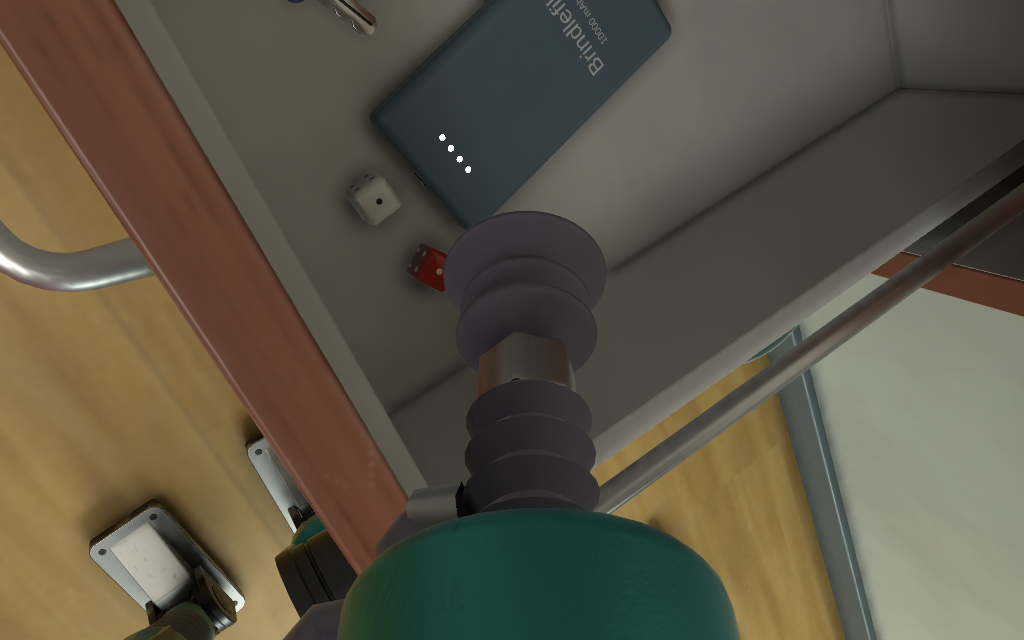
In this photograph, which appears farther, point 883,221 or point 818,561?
point 818,561

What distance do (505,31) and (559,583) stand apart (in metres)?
0.304

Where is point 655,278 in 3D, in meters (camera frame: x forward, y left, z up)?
(0.390, -0.069, 0.020)

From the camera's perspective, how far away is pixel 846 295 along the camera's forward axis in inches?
45.17

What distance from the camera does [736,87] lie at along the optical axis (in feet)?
1.366

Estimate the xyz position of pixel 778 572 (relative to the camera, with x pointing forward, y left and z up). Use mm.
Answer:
(1566, -514, -487)

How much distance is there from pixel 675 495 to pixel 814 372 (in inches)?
12.11

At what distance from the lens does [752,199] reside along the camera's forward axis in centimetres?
42.1

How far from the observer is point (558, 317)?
0.360 ft

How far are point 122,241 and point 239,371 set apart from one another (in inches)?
4.29

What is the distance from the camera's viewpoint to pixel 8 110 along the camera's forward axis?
2.639 ft

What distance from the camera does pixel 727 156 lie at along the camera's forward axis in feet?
1.399

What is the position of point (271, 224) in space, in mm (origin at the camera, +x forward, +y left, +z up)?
(229, 68, 27)

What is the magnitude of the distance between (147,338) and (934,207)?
829 millimetres

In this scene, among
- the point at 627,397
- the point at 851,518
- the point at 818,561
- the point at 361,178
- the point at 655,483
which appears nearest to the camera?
the point at 627,397

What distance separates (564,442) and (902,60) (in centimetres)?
45.0

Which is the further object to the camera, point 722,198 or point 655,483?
point 655,483

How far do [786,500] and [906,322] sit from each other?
0.556 metres

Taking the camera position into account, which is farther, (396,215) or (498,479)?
(396,215)

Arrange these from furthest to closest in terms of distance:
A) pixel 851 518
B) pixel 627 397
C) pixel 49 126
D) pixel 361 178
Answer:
pixel 851 518 > pixel 49 126 > pixel 361 178 > pixel 627 397

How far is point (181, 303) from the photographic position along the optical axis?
144 millimetres

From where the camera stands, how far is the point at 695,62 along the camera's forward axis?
1.315 ft

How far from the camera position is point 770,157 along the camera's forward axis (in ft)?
1.443
